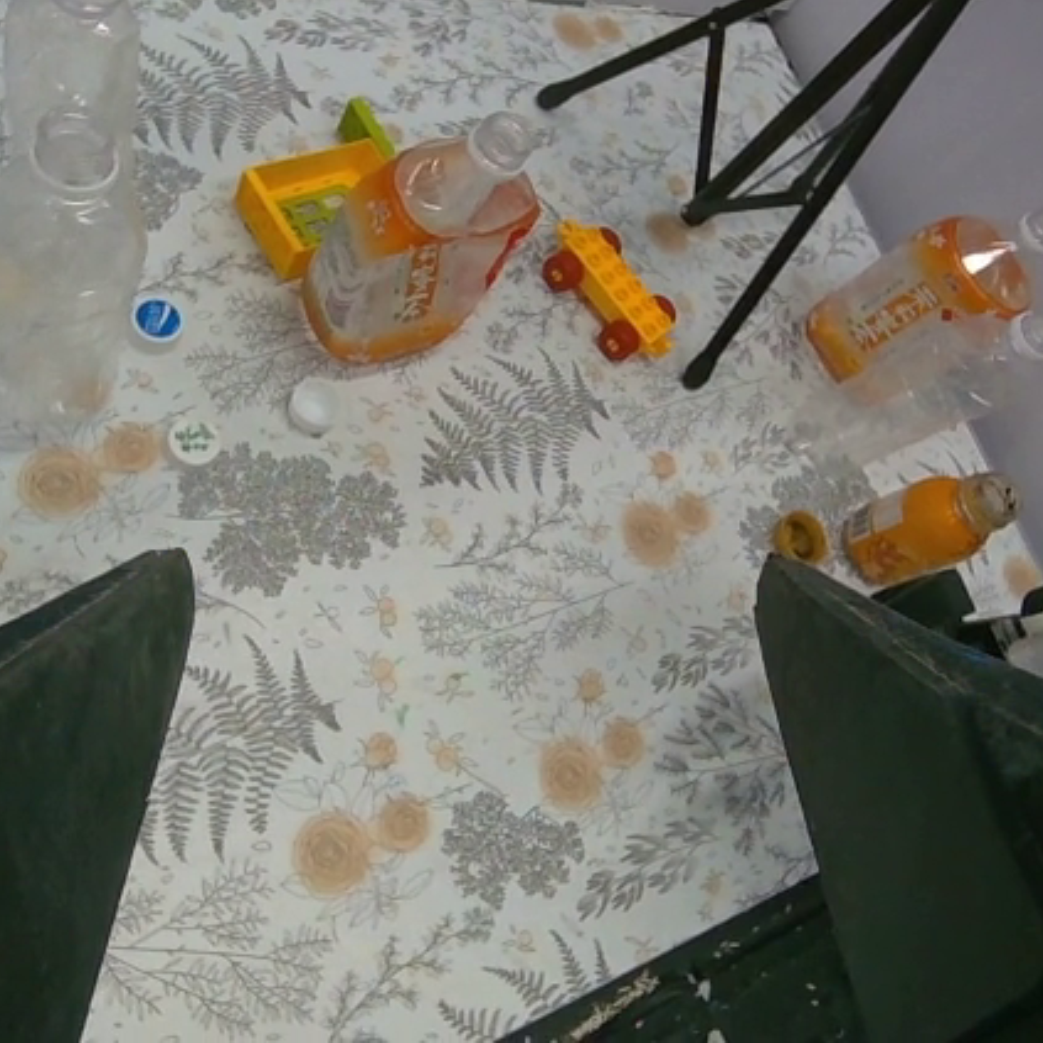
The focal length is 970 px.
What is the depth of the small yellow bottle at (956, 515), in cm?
64.8
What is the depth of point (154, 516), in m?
0.518
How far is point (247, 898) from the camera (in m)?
0.466
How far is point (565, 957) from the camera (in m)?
0.519
